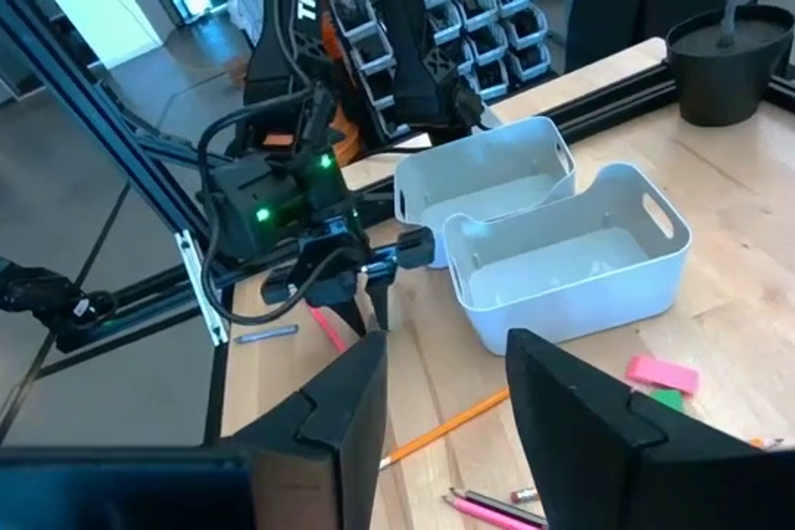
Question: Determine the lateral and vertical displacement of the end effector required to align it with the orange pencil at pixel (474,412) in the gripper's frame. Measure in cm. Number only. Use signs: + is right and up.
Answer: 5.5, -20.9

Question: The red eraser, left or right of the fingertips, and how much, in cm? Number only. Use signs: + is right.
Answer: 19.5

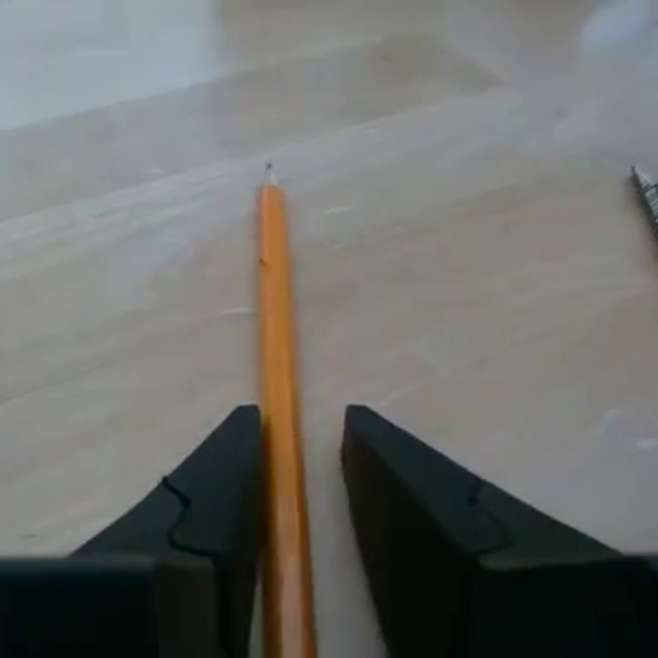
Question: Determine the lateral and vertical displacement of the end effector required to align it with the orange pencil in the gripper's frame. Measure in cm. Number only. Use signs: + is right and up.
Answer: -0.4, -0.8

